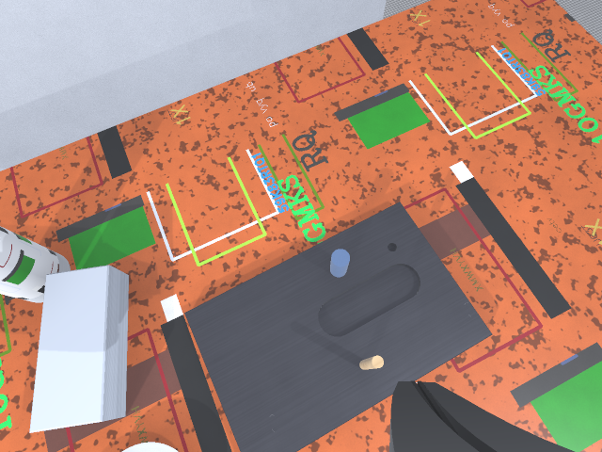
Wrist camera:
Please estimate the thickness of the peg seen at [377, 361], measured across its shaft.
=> about 0.7 cm
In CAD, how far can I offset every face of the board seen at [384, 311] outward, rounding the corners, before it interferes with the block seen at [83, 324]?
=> about 4.9 cm
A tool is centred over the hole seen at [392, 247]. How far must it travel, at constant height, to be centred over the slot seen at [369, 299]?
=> about 4.6 cm
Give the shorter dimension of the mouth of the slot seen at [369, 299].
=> about 2.9 cm
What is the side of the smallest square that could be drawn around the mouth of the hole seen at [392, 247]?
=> about 0.7 cm
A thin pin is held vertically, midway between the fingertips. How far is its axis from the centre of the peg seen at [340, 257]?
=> about 8.8 cm
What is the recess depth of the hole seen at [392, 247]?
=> about 0.5 cm
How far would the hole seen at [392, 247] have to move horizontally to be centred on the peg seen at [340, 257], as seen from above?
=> about 4.7 cm
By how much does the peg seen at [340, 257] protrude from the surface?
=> about 3.1 cm
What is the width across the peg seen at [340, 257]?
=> about 1.3 cm
